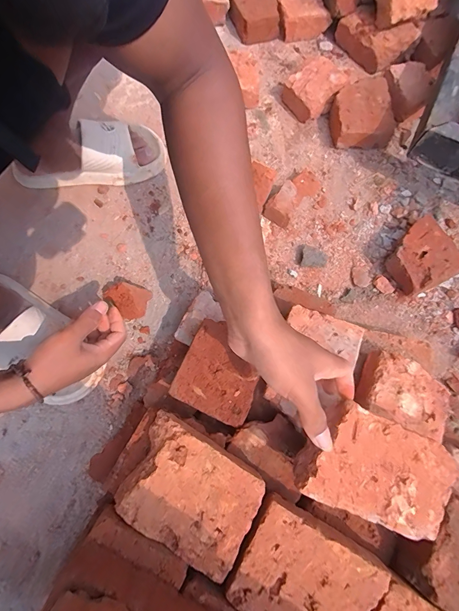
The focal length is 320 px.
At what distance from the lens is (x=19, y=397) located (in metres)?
0.336

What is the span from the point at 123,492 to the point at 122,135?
1.824 ft

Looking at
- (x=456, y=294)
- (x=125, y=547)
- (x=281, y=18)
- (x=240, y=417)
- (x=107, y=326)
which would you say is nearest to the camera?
(x=125, y=547)

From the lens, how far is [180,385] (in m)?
0.408

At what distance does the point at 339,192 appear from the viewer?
24.04 inches

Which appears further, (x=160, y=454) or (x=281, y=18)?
(x=281, y=18)

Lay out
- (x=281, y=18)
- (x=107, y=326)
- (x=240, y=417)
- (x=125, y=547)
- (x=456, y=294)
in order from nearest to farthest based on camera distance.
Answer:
(x=125, y=547)
(x=240, y=417)
(x=107, y=326)
(x=456, y=294)
(x=281, y=18)

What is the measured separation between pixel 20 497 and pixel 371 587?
1.505 feet

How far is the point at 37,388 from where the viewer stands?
34.5 cm

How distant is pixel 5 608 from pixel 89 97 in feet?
2.740

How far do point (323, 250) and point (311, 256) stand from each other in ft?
0.134

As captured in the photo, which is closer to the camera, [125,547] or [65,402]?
[125,547]

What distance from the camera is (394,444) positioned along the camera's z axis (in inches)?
13.07

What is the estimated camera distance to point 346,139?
609 mm

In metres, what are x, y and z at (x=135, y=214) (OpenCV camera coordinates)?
(-0.173, -0.166, 0.584)

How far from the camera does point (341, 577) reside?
317 millimetres

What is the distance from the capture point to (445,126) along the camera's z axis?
48.1 cm

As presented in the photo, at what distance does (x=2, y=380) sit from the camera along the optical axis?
334 millimetres

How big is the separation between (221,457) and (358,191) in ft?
1.737

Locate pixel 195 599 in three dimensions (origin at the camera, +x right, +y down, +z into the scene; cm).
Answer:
(-3.3, 28.2, 30.9)

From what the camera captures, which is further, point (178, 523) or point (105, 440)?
point (105, 440)

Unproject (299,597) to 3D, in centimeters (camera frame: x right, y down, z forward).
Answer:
(6.8, 28.4, 31.4)

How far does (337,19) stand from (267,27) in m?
0.142
